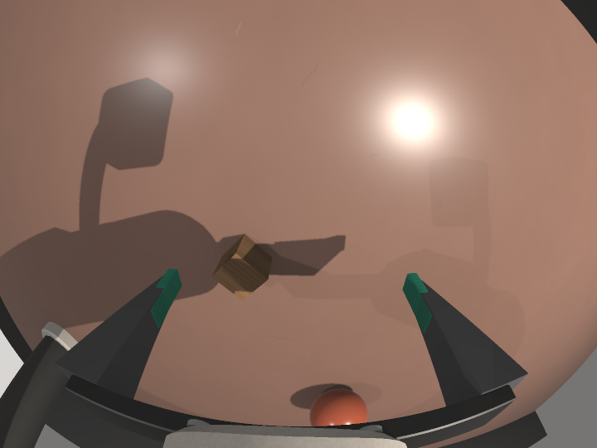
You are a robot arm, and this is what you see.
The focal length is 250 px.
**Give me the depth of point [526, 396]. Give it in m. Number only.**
0.338

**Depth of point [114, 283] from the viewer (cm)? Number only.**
18.1

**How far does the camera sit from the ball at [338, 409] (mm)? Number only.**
193

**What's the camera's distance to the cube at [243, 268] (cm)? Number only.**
14.0

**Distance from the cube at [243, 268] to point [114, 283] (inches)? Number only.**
5.6

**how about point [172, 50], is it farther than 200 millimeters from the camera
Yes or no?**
No.

